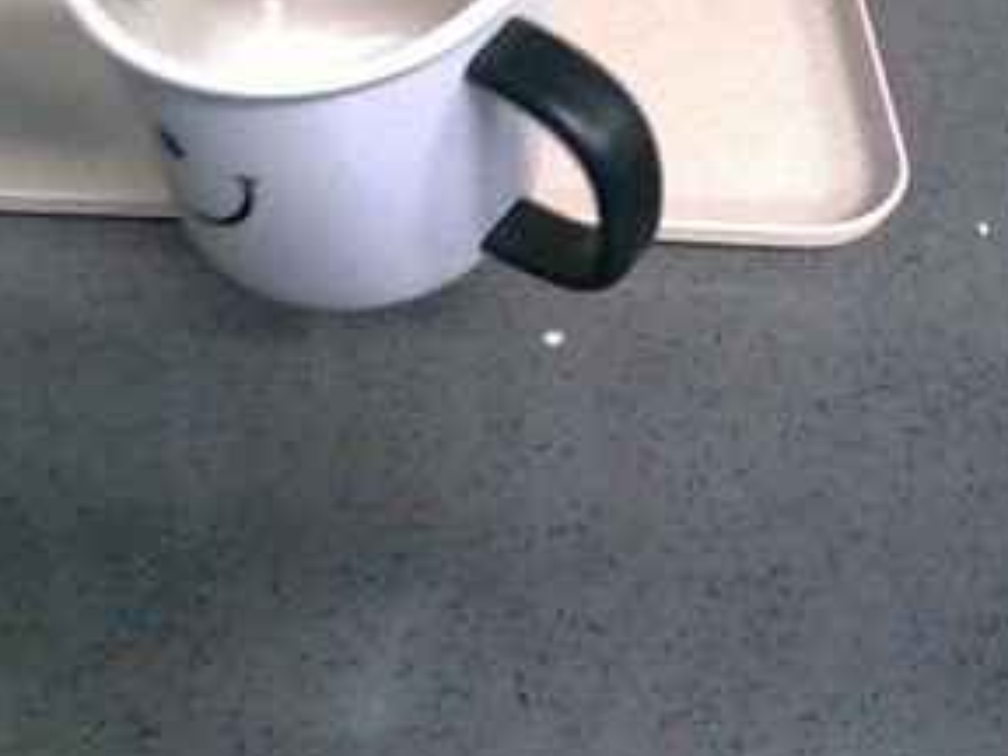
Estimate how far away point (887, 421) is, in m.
0.372
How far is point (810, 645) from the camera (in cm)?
33.0
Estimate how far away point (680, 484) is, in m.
0.358
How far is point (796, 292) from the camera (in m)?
0.403
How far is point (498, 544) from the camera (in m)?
0.346
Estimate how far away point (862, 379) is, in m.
0.383
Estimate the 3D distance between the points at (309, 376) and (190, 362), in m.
0.034
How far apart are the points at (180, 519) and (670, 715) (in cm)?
12.9
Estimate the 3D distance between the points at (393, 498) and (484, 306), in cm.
7.3
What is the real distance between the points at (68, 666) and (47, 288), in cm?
12.0
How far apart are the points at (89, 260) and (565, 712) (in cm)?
19.1
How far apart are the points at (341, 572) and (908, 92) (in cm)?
26.0
